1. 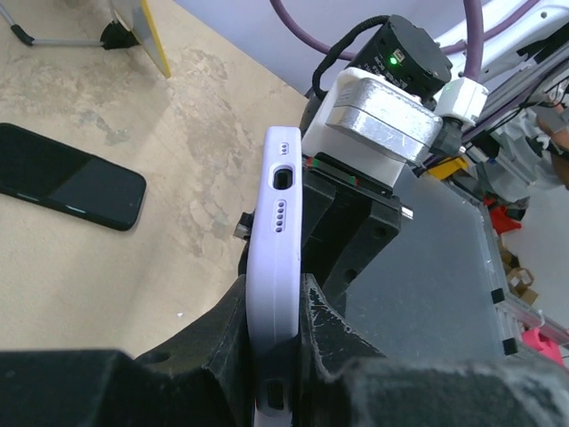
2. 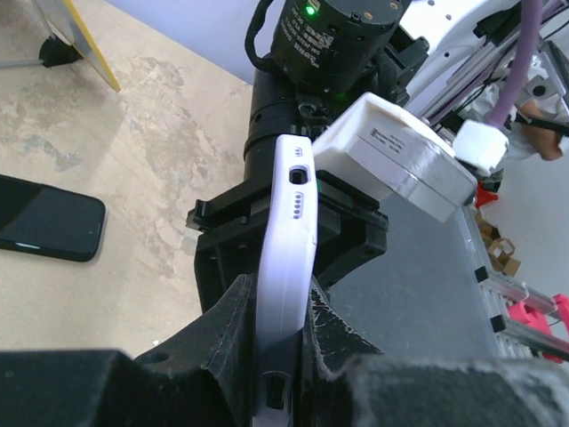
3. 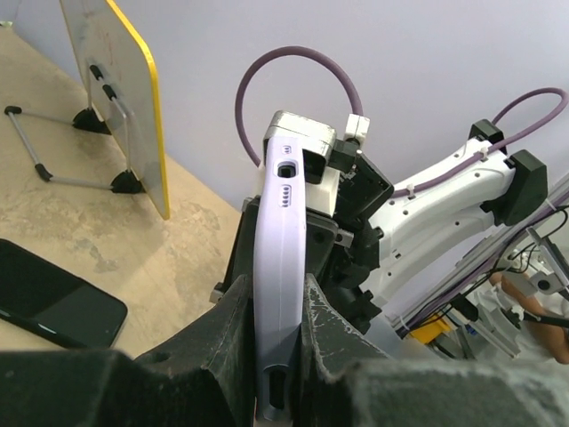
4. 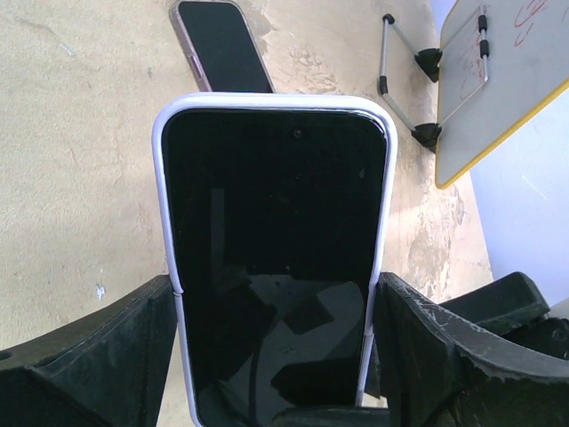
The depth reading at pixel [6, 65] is 21.7 cm.
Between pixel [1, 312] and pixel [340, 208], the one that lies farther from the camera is pixel [1, 312].
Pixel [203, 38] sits 30.6 cm from the camera.
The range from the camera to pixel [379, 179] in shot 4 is 11.9 cm.
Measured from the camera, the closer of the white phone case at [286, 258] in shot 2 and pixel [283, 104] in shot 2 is the white phone case at [286, 258] in shot 2.
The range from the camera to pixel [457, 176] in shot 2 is 15.1 cm.
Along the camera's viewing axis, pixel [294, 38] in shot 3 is 69.9 cm out.
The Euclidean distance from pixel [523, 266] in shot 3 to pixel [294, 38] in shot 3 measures 70.8 cm.
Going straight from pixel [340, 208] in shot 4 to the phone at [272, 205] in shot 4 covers 2.2 cm.
